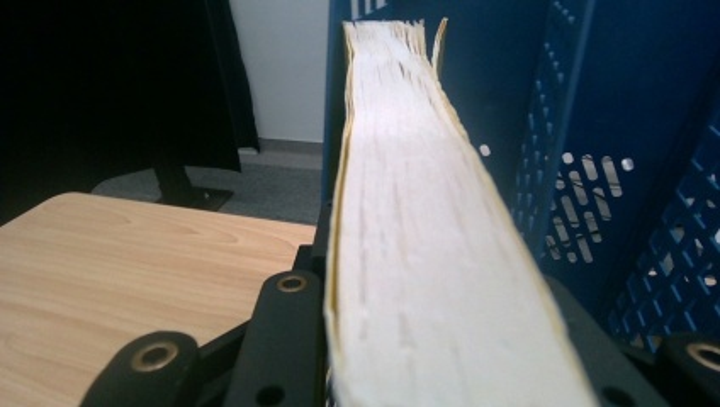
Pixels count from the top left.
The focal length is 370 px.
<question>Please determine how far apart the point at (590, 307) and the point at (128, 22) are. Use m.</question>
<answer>approximately 1.475 meters</answer>
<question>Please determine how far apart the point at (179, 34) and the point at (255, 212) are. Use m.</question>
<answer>approximately 0.715 meters</answer>
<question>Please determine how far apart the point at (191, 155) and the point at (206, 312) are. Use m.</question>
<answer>approximately 1.324 meters</answer>
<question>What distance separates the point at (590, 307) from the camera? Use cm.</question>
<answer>approximately 27.6 centimeters</answer>
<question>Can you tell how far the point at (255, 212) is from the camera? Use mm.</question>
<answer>approximately 1569 millimeters</answer>
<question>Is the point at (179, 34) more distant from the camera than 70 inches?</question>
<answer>no</answer>
